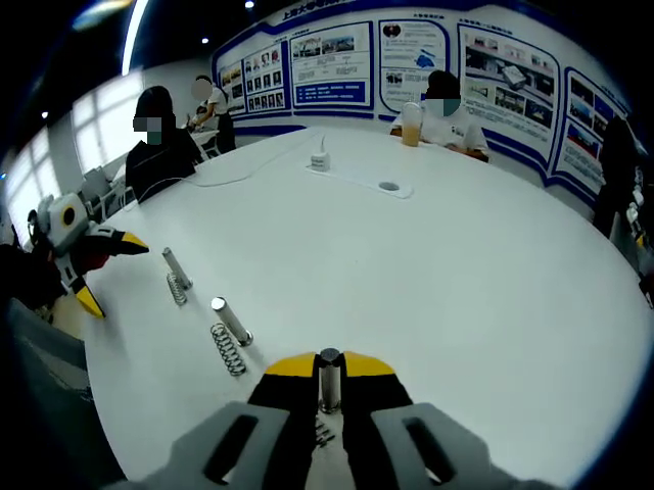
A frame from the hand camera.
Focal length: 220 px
Say the depth of the spot at pixel <482, 214>.
33.2 cm.
Distance from camera: which is greater, the spot at pixel <162, 247> or the spot at pixel <395, 281>?
The spot at pixel <162, 247>.
Can you tell me whether the spot at pixel <464, 306> or the spot at pixel <391, 206> is closer to the camera?
The spot at pixel <464, 306>.
Find the depth of the spot at pixel <375, 234>.
28.6 cm.
Range to the spot at pixel <179, 257>?
26.2 cm.
